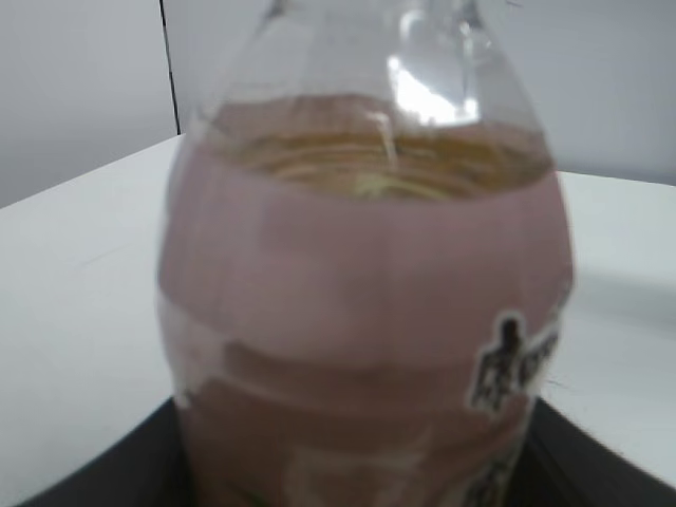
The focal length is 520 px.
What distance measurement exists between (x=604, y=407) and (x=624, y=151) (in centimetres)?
29.1

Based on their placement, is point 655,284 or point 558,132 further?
point 558,132

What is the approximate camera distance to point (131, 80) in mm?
549

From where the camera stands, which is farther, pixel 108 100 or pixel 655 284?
pixel 108 100

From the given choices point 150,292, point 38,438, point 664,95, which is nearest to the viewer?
point 38,438

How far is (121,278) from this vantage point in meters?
0.30

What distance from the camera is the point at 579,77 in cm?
42.9

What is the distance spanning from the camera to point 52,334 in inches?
10.10

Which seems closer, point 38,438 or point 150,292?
point 38,438

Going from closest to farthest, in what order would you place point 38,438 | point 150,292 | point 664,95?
1. point 38,438
2. point 150,292
3. point 664,95

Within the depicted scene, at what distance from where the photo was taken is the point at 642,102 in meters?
0.41

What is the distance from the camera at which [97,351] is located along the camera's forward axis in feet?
0.81

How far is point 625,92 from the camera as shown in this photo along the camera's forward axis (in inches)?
16.43

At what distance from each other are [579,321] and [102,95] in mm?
480

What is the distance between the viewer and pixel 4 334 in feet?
0.84

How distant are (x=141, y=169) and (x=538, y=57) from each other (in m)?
0.35

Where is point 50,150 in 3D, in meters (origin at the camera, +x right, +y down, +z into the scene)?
(-0.274, -0.082, 0.499)

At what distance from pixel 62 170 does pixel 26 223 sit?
0.17 metres

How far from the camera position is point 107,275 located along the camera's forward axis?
30.5 cm

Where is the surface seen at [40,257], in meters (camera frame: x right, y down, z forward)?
(-0.182, 0.013, 0.322)

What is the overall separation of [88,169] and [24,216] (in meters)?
0.18

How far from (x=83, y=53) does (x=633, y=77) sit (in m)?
0.48

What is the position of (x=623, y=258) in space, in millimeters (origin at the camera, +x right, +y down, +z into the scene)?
(175, 14, 322)
